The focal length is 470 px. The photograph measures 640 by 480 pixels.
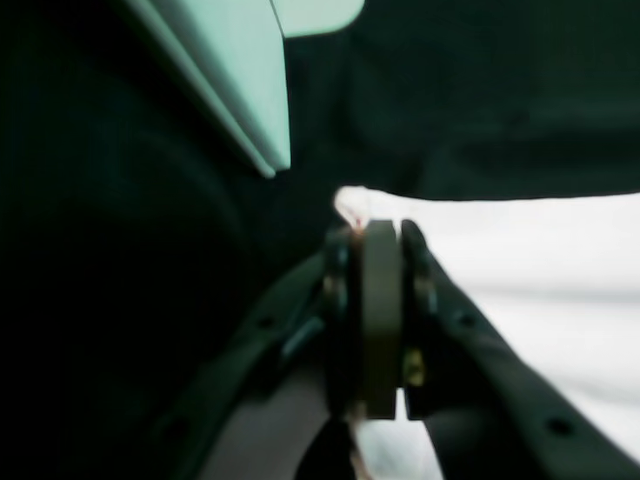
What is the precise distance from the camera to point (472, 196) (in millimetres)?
287

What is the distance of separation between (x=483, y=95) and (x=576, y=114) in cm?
5.9

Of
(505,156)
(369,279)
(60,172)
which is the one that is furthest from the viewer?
(505,156)

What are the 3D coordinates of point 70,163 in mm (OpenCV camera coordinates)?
(-102, -31, 210)

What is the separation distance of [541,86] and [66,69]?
262 mm

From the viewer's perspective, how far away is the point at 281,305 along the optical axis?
91 millimetres

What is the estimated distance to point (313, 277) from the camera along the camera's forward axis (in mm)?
100

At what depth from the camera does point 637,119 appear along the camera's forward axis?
0.911 ft

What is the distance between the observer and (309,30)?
350mm

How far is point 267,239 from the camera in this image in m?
0.31

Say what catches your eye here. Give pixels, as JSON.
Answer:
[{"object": "fabric", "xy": [587, 303]}]

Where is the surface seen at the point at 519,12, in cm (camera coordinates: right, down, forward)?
(13.5, -15.3, 31.6)

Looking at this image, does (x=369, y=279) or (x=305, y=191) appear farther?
(x=305, y=191)

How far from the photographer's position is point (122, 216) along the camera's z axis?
0.772 feet

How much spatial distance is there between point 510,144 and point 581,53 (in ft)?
0.26

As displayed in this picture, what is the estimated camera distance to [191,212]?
0.27m

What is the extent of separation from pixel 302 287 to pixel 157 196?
176 millimetres

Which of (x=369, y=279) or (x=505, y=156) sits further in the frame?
(x=505, y=156)
